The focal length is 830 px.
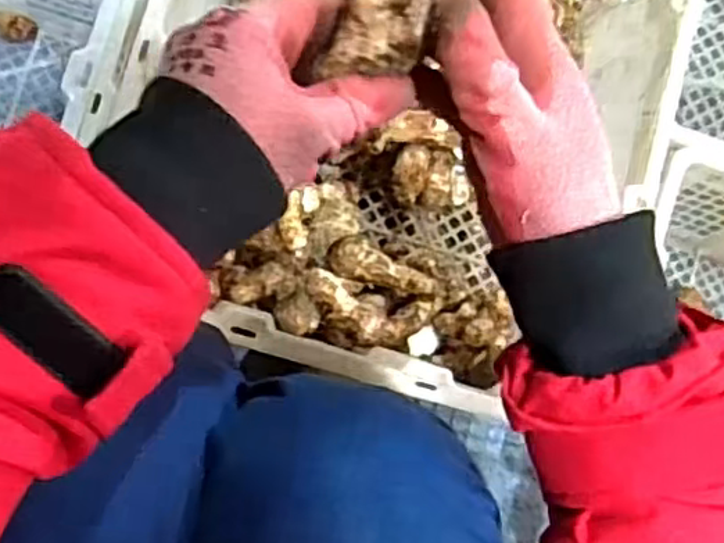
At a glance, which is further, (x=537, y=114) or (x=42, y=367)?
(x=537, y=114)

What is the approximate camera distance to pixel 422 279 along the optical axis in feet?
2.084

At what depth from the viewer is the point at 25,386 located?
25.6 cm

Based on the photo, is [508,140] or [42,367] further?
[508,140]

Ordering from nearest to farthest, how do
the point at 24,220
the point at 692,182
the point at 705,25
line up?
1. the point at 24,220
2. the point at 692,182
3. the point at 705,25

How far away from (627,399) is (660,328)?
35 mm

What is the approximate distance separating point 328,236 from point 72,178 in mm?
399

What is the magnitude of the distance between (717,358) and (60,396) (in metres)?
0.244

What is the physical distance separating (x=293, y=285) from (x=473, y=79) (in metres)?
0.329

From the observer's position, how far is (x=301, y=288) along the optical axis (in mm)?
619

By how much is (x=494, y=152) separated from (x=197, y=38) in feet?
0.396

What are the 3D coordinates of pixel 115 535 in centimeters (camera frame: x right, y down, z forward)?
(-9.7, 10.3, 31.7)

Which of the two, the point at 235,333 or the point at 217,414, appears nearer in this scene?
the point at 217,414

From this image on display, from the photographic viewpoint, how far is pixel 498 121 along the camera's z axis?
319 millimetres

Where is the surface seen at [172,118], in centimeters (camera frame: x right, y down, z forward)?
(-6.8, -5.5, 29.6)

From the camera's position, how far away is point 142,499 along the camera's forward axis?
1.057ft

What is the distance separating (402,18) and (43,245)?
165mm

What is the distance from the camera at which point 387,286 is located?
2.096 ft

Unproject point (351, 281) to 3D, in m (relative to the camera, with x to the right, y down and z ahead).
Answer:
(-0.008, 0.008, 0.632)

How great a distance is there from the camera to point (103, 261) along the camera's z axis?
258mm

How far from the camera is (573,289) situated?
34.1 centimetres

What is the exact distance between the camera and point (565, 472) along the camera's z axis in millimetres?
362

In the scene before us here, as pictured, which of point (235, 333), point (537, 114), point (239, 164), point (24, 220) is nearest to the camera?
point (24, 220)
